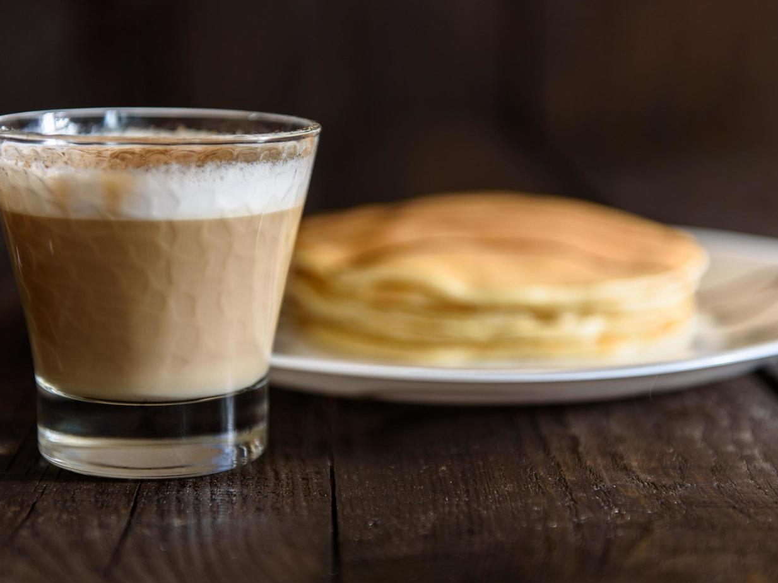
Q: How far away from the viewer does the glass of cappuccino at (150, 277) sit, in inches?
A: 15.6 inches
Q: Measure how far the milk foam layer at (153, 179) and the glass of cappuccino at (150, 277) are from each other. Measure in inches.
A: 1.0 inches
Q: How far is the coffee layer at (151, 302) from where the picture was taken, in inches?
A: 15.7 inches
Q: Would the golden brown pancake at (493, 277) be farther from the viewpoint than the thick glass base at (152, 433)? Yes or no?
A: Yes
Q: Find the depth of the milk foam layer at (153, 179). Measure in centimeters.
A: 38.4 centimeters
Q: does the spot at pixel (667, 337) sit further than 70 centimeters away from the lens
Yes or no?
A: No
